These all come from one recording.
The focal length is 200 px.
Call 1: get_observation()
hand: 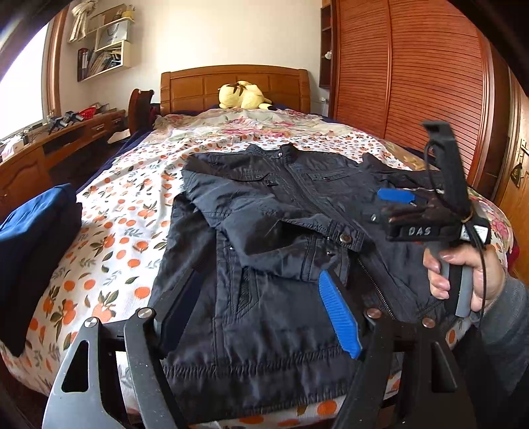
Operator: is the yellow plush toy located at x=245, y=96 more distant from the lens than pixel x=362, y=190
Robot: yes
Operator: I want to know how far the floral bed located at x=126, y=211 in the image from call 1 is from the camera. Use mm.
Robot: 350
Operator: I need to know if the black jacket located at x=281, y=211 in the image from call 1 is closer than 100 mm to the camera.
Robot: no
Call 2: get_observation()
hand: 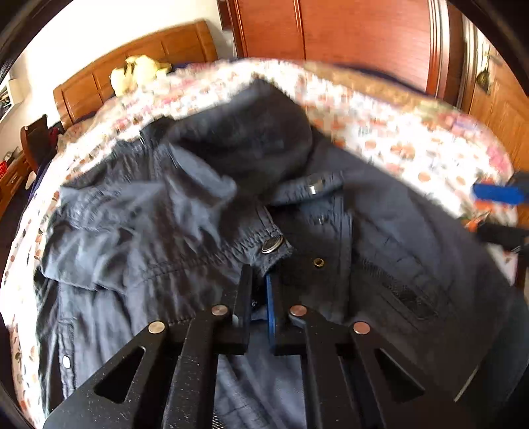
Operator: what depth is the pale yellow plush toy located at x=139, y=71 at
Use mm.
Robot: 902
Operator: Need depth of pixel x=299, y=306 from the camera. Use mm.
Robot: 81
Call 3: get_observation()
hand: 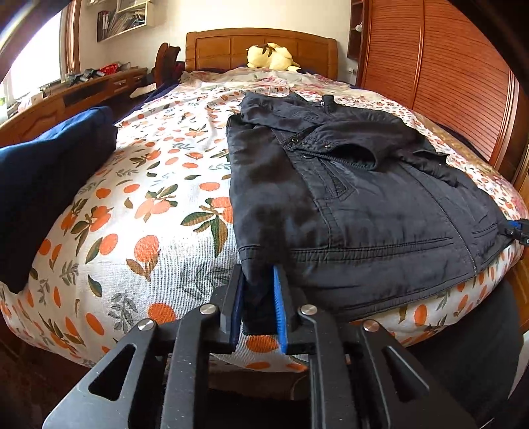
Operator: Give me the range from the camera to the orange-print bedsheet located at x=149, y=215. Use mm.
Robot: 155
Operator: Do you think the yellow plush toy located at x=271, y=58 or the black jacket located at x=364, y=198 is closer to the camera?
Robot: black jacket
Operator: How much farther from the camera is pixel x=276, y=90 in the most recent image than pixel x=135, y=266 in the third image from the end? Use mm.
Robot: 460
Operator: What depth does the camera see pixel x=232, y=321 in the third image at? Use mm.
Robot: 71
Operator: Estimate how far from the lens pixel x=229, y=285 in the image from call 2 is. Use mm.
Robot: 121
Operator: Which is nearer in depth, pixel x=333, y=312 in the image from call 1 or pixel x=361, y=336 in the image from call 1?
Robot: pixel x=361, y=336 in the image from call 1
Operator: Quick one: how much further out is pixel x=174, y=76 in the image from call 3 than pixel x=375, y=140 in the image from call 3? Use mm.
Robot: 843
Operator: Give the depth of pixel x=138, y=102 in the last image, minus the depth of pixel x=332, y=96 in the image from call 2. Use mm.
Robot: 578
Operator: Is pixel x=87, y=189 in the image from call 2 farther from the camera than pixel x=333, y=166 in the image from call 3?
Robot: yes
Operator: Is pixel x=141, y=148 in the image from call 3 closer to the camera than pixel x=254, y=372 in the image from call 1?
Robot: no
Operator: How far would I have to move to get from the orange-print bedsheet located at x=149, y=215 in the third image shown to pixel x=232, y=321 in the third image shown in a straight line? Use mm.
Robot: 126
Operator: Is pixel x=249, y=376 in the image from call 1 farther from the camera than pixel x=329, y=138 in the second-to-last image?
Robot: no
